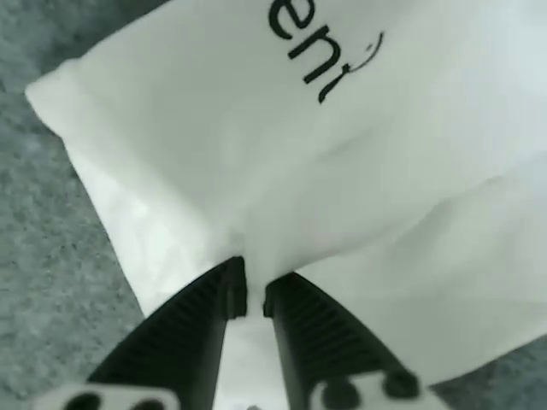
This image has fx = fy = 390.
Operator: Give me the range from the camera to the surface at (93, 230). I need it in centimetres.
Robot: 14.3 centimetres
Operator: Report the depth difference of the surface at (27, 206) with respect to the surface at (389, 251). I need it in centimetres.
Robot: -2.4 centimetres
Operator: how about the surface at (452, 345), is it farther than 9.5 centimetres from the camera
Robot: yes
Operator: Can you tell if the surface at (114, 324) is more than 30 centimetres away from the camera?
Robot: no
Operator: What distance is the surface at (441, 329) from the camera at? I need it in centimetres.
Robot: 17.4 centimetres
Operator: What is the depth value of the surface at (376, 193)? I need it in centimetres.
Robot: 15.2 centimetres
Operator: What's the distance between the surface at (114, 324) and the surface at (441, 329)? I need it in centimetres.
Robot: 14.3 centimetres
